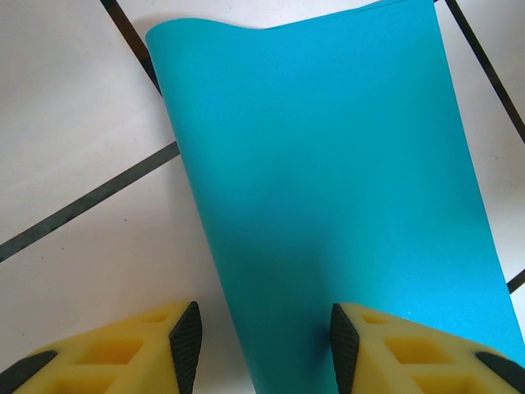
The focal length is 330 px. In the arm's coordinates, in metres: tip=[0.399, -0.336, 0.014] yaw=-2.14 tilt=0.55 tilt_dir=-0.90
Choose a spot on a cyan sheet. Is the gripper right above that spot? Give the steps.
Cyan sheet: pixel (317, 126)
Spot straight below the gripper: (265, 317)
Error right in the picture ≈ 0.016 m
Error up in the picture ≈ 0.057 m
Picture right, in the arm's axes = (cos(yaw), sin(yaw)) = (cos(-2.14), sin(-2.14)) = (-0.539, -0.842)
Picture up, in the arm's axes = (-sin(yaw), cos(yaw)) = (0.842, -0.539)
Move = error right · picture right + error up · picture up = 0.016 · (-0.539, -0.842) + 0.057 · (0.842, -0.539) = (0.039, -0.044) m
Goal = tip + move = (0.399, -0.336) + (0.039, -0.044) = (0.438, -0.380) m
Distance to move = √(0.039² + (-0.044)²) = 0.059 m
Lined up (within 0.02 m)? 0.059 ≥ 0.02, so no
